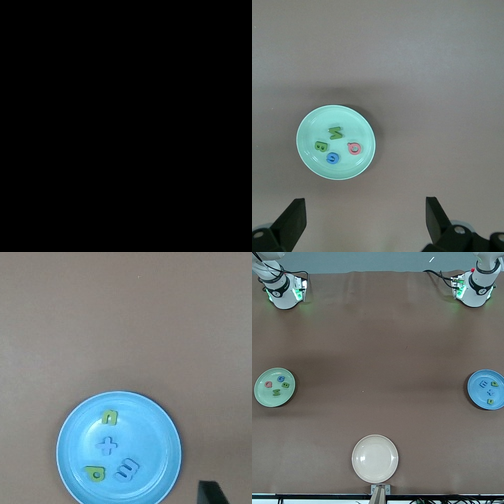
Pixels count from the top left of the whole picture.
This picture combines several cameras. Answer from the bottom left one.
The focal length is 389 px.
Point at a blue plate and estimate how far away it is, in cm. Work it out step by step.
Pixel: (156, 476)
Edges: (56, 453), (181, 453)
Apparent size = 181 - 56 = 125 px
Actual size ≈ 20.4 cm
Distance = focal length × actual size / apparent size = 389 × 20.4 / 125 = 63.5 cm
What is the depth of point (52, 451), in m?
0.647
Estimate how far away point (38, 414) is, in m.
0.652
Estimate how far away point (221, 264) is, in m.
0.660
